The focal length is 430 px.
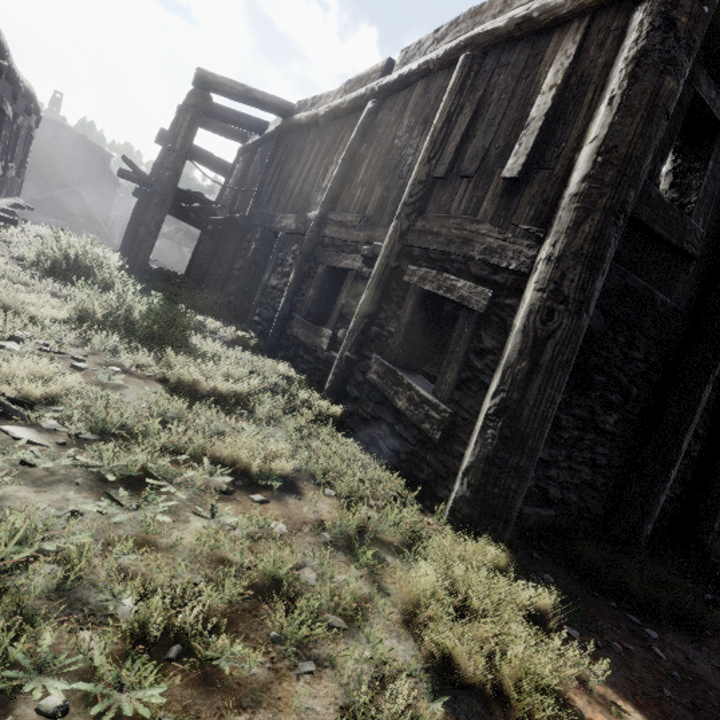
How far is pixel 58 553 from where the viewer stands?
6.07 ft

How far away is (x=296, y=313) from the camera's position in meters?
7.20

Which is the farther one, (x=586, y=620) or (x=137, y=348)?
(x=137, y=348)

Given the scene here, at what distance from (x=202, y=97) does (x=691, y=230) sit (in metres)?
10.4

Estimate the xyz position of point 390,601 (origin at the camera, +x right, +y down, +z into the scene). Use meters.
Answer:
(0.17, 1.34, 2.36)

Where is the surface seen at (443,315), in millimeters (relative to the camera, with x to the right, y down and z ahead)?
(3251, -1734, 16606)

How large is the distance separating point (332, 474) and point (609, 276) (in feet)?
9.96

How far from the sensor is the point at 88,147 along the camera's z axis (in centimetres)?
4893

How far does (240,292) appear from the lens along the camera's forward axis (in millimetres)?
10093

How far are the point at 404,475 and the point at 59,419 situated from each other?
112 inches

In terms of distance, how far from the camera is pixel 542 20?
14.4ft

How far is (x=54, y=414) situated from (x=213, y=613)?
6.12ft

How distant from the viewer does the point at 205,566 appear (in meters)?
2.10

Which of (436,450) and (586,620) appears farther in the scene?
(436,450)

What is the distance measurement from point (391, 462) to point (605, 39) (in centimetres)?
429

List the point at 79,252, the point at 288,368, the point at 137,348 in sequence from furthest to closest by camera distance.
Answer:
the point at 79,252
the point at 288,368
the point at 137,348

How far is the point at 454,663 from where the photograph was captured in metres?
1.99

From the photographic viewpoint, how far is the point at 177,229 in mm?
34241

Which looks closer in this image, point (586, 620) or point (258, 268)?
point (586, 620)

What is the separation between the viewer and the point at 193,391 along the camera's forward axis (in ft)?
13.7

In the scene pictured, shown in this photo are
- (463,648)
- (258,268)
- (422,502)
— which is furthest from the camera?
(258,268)

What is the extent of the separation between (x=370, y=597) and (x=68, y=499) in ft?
5.42

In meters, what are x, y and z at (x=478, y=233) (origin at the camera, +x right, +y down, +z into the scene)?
(1.18, -1.25, 4.24)
